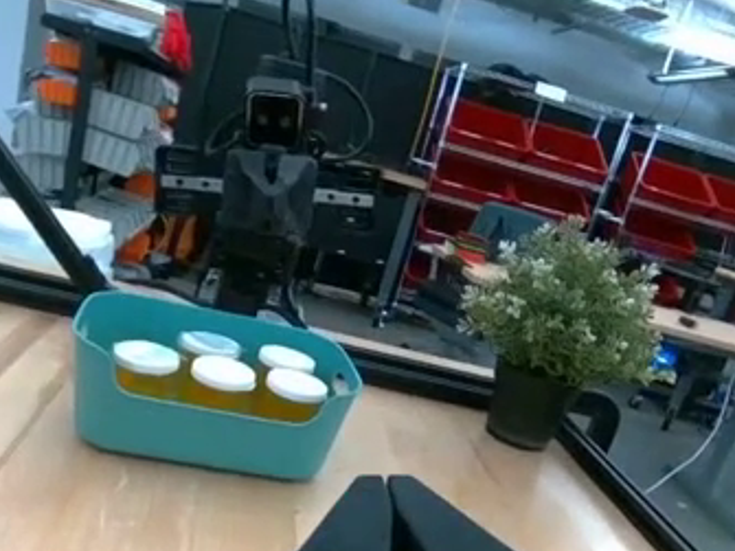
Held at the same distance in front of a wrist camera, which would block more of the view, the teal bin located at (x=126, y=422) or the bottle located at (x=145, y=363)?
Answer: the teal bin
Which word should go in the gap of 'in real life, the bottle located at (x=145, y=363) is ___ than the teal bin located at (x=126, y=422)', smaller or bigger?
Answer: smaller
